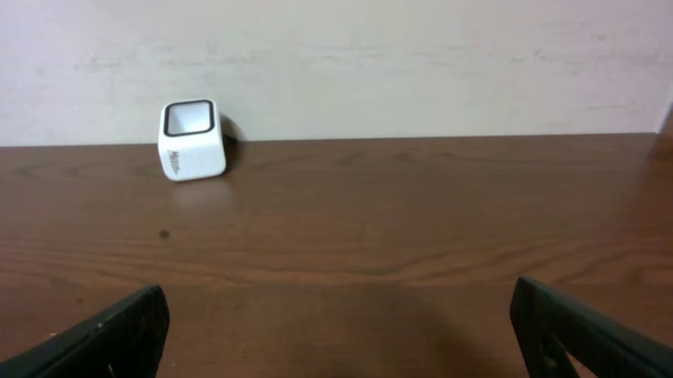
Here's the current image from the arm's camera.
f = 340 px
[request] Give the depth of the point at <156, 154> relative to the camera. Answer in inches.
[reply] It's 23.2 in away.
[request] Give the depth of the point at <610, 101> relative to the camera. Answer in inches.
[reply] It's 22.6 in away.
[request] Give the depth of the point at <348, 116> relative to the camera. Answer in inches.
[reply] It's 23.6 in away.
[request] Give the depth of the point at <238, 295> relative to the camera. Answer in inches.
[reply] It's 12.4 in away.
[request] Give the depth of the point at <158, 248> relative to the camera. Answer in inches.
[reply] It's 14.7 in away.
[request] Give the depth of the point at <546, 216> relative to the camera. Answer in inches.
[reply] It's 15.7 in away.
